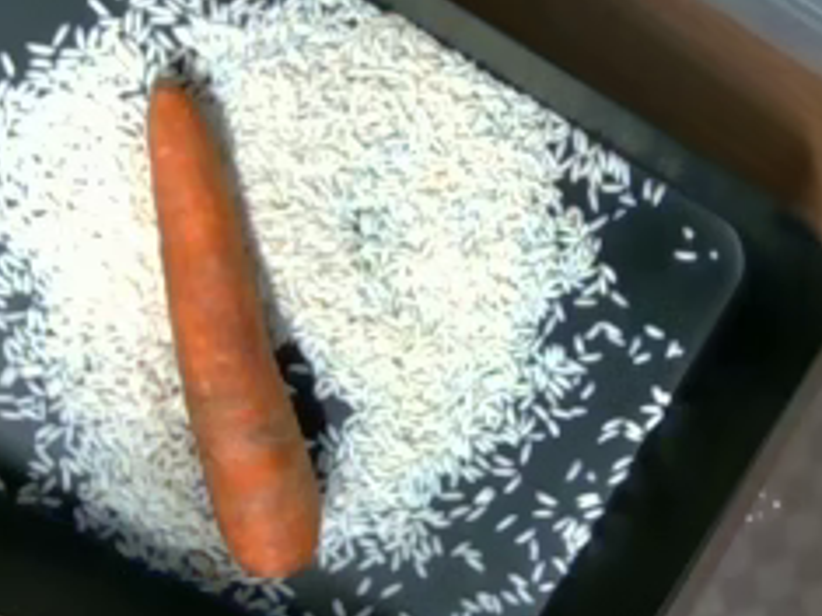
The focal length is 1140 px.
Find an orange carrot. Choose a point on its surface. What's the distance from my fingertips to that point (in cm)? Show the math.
Where the fingertips would meet: at (460, 547), depth: about 9.5 cm
Orange carrot: at (250, 442), depth: about 29.2 cm
Ahead = object depth - fingertip depth = 29.2 - 9.5 = 19.7 cm
Right of the fingertips: about -5.6 cm
Down from the fingertips: about 4.3 cm
Straight-line distance = sqrt(ahead^2 + right^2 + down^2) = sqrt(19.7^2 + (-5.6)^2 + 4.3^2) = 20.9 cm
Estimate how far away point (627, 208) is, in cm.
32.9
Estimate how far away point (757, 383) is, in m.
0.323
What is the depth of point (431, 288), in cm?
32.1
